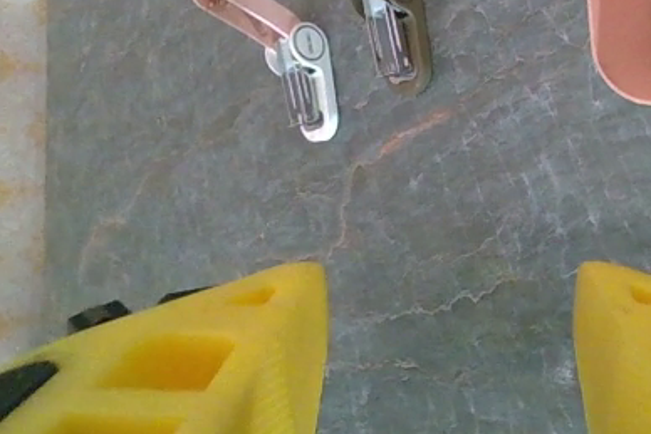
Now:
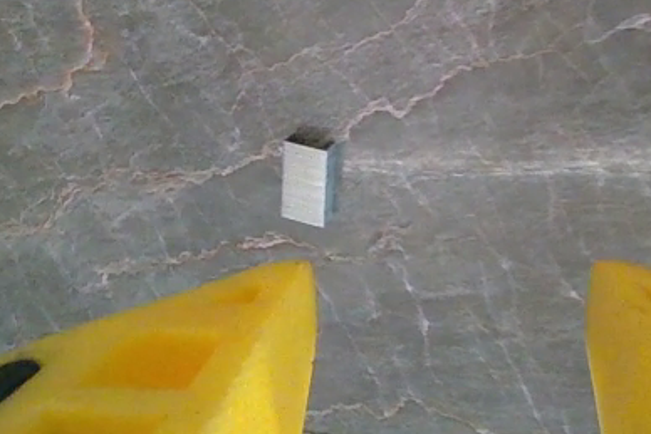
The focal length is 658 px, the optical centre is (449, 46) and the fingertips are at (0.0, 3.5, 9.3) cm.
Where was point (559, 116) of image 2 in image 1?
[547, 316]
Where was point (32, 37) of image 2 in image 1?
[319, 226]
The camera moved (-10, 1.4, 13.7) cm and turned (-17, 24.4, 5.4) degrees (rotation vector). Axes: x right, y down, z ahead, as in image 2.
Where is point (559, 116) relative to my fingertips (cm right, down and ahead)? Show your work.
Match in image 1: (547, 316)
Lens distortion: small
With the camera's turn undone = (547, 316) rotated by (17, -24.4, -5.4) degrees = (278, 112)
Disparity in x = 278 - 559 = -281 px
Pixels from centre = 278 - 449 = -171 px
Depth = (focal length · move right - pixels from centre · move ahead) / disparity = (658 · (-10) - (-171) · 13.7) / (-281) = (-6580 - (-2342.7)) / (-281) = -4237.3 / (-281) = 15.1 cm
Right of the camera = (x - centre x) · depth / focal length = (559 - 449) · 15.1 / 658 = 2.5 cm
Down from the camera = (y - centre y) · depth / focal length = (116 - 46) · 15.1 / 658 = 1.6 cm
From the fingertips = (right, down, depth) - fingertips = (2.5, 1.6, 15.1) - (0.0, 3.5, 9.3) = (2.5, -1.9, 5.8) cm
If I closed now, would that point be between the fingertips? no
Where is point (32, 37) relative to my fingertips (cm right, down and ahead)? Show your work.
Match in image 1: (319, 226)
Lens distortion: small, but the shift is too small to rely on once the turn is undone
Estimated depth ≈ 19.3 cm
Right of the camera ≈ -12.4 cm
Down from the camera ≈ -0.3 cm
From the fingertips = (right, down, depth) - fingertips = (-12.4, -0.3, 19.3) - (0.0, 3.5, 9.3) = (-12.4, -3.8, 10.0) cm
If I closed now, would that point be between the fingertips? no
